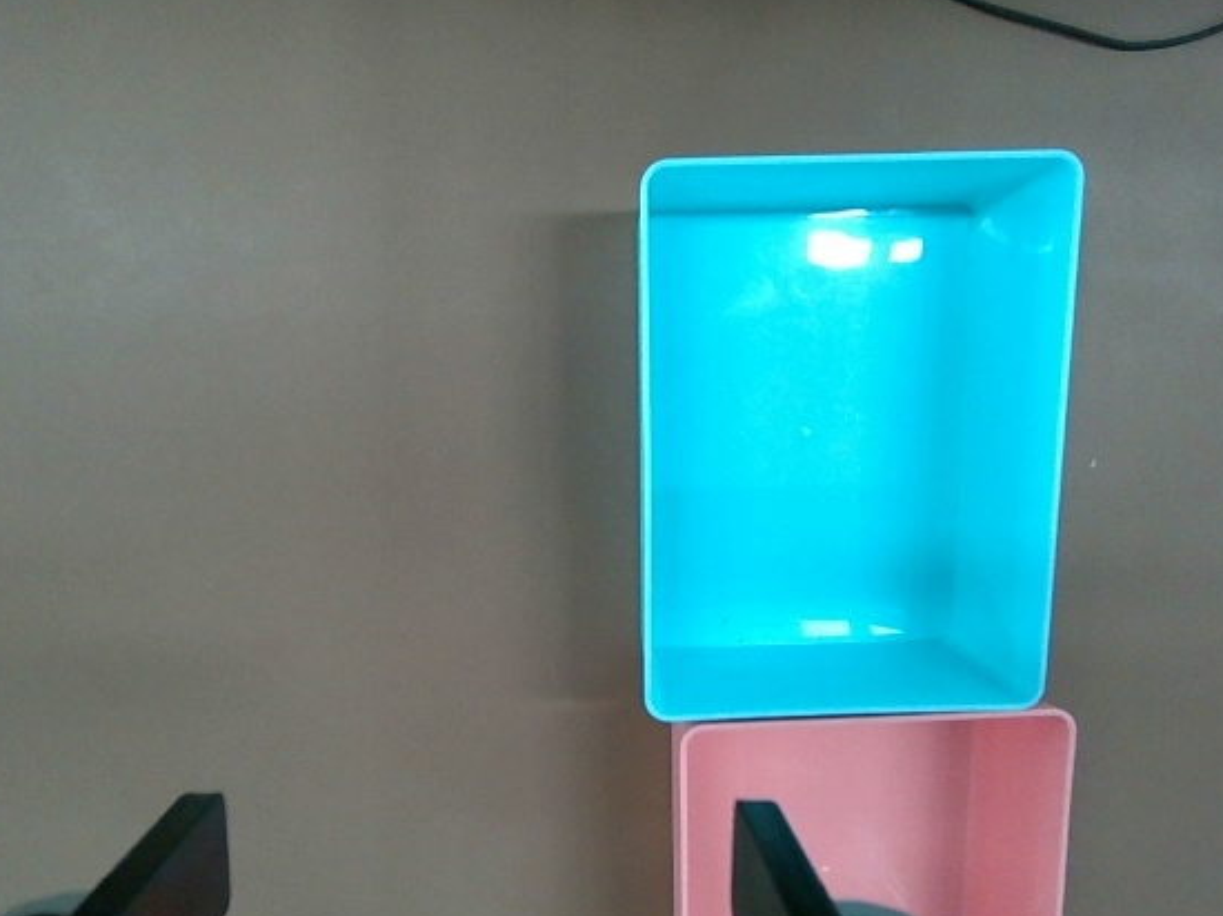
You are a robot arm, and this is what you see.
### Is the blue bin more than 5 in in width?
Yes.

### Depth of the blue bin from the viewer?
22.4 in from the camera.

